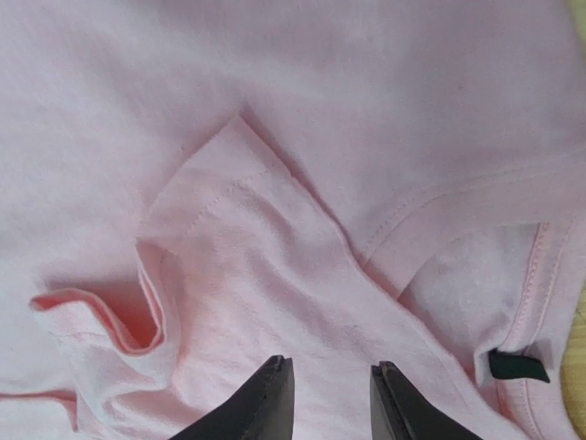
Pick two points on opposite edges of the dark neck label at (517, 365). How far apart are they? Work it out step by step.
Real size ~ 2.0 cm
Edge pixels: (489, 363), (544, 367)
Apparent size = sqrt((544 - 489)**2 + (367 - 363)**2) = 55 px
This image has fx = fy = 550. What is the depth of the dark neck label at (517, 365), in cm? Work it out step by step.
Depth = focal length * real size / apparent size = 550 * 2.0 / 55 = 20.0 cm
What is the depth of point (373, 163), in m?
0.166
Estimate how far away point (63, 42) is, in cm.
16.0
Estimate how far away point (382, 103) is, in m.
0.155
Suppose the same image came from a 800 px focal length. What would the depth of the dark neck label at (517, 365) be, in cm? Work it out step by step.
Depth = focal length * real size / apparent size = 800 * 2.0 / 55 = 29.1 cm
